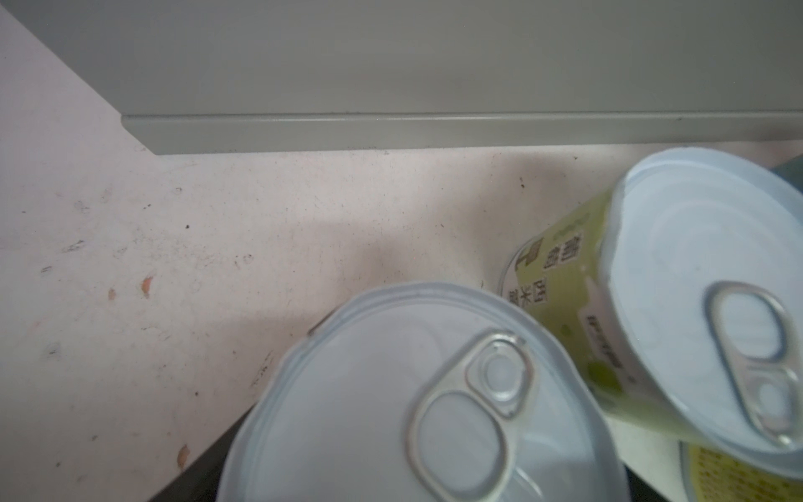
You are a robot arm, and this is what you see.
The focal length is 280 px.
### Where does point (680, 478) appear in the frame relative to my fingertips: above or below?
below

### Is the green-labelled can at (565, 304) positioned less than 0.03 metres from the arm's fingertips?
no

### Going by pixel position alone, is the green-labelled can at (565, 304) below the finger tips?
no

